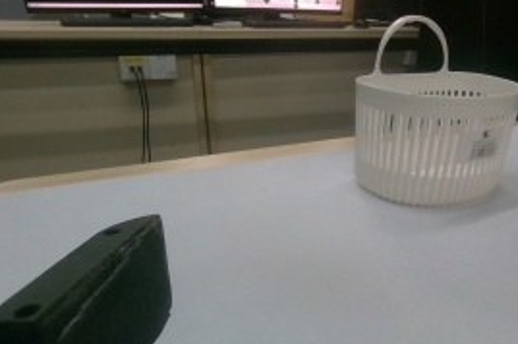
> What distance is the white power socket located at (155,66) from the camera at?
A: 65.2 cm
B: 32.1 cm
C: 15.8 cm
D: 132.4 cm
D
